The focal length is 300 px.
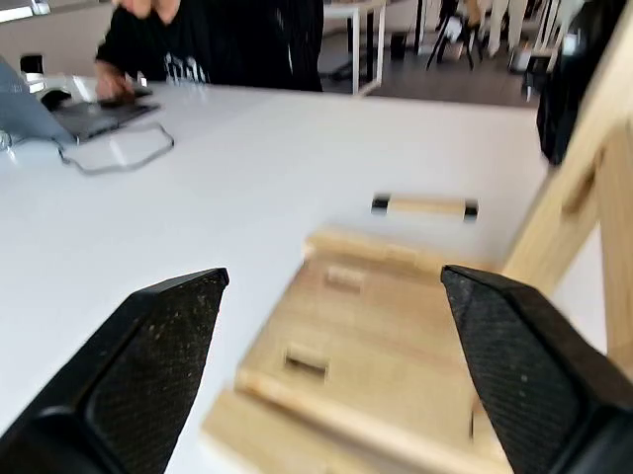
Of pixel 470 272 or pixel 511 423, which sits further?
pixel 470 272

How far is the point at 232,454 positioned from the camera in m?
0.189

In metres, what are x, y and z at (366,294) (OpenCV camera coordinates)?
(0.040, 0.037, 0.281)

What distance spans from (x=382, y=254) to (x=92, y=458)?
0.947ft

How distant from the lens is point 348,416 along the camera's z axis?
20.6 centimetres

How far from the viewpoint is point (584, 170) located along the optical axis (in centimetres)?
16.3

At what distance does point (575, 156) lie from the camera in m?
0.163

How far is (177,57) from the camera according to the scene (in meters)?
0.883

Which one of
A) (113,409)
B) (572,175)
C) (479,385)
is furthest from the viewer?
(572,175)

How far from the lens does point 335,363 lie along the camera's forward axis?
9.13 inches

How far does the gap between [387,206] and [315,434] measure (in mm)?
299

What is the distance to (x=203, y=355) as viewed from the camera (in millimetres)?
85

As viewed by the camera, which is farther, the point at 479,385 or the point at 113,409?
the point at 479,385

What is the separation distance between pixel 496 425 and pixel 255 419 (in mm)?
176

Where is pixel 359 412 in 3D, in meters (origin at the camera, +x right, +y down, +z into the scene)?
(0.024, 0.108, 0.207)

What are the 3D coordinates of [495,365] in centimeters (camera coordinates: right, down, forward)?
(3.9, 2.5, 6.9)

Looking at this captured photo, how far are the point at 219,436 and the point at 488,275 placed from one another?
197mm

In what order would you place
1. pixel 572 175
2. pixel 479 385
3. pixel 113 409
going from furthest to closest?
pixel 572 175 → pixel 479 385 → pixel 113 409

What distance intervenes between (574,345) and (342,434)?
0.586ft

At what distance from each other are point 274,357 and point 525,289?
20.3 cm

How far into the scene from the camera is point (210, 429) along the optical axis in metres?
0.200

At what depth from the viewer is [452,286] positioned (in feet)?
0.302

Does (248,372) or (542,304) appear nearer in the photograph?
(542,304)
